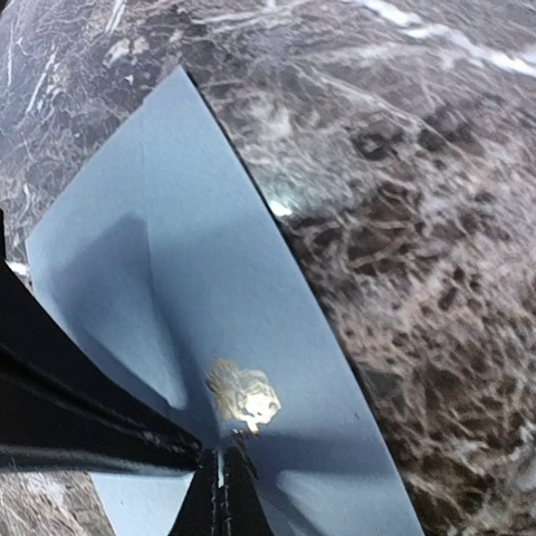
Input: Say someone nudges the envelope straight toward the middle of the picture. Would it slide left or right?
Output: right
Input: With pixel columns counted from the left edge, is the centre column minus the envelope's column negative or positive?
Output: positive
